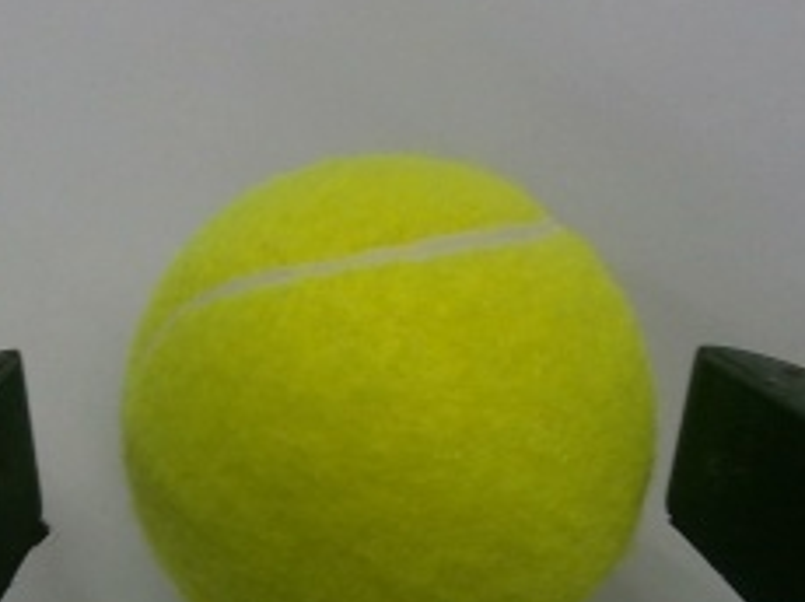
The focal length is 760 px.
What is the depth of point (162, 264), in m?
0.150
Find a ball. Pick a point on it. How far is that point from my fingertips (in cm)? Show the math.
Where the fingertips would meet: at (360, 446), depth ≈ 11.2 cm
Ball: at (393, 418), depth ≈ 7.1 cm
Ahead = object depth - fingertip depth = 7.1 - 11.2 = -4.1 cm
Right of the fingertips ≈ 0.0 cm
Down from the fingertips ≈ -0.5 cm
Total distance = sqrt(ahead^2 + right^2 + down^2) = sqrt((-4.1)^2 + 0.0^2 + (-0.5)^2) = 4.1 cm
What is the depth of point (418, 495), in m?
0.072
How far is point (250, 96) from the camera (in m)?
0.161
